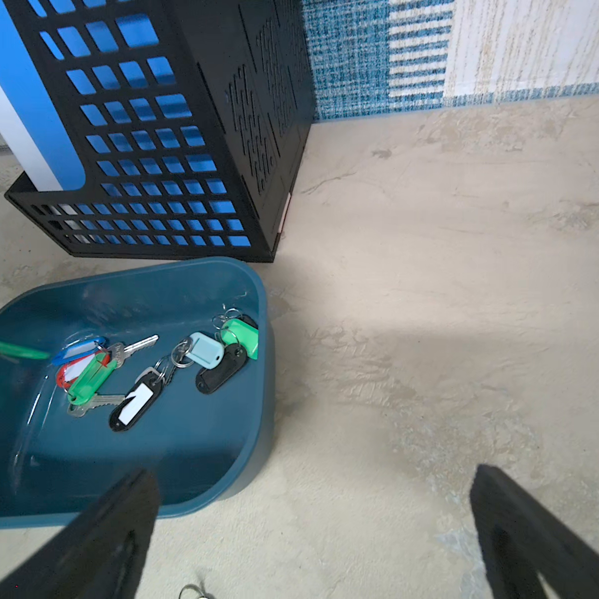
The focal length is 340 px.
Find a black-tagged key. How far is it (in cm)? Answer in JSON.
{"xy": [210, 379], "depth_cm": 28.4}
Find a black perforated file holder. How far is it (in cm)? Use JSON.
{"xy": [176, 82], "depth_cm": 21.5}
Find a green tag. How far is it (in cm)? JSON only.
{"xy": [240, 331], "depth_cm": 29.7}
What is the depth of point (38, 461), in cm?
27.9
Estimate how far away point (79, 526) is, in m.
0.071
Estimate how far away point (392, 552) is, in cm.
20.7
